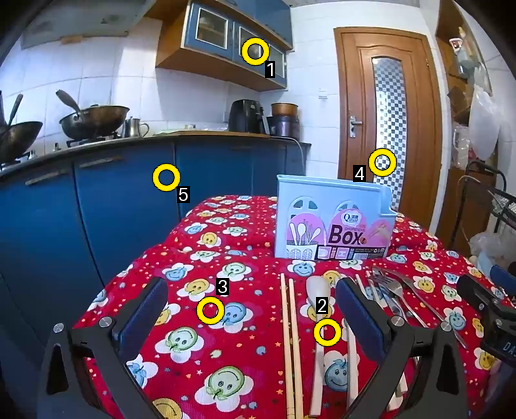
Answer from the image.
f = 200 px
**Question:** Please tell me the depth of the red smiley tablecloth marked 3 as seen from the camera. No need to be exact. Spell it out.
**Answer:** Eighteen centimetres

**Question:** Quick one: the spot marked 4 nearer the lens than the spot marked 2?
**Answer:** Nope

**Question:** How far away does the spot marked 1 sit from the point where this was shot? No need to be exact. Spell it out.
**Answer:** One hundred eight centimetres

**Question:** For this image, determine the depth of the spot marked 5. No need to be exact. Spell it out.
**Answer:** Sixty-seven centimetres

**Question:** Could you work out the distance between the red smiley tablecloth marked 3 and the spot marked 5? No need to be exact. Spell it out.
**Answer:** Sixty-two centimetres

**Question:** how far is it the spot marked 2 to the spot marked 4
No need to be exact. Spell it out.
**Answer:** One hundred fifty-six centimetres

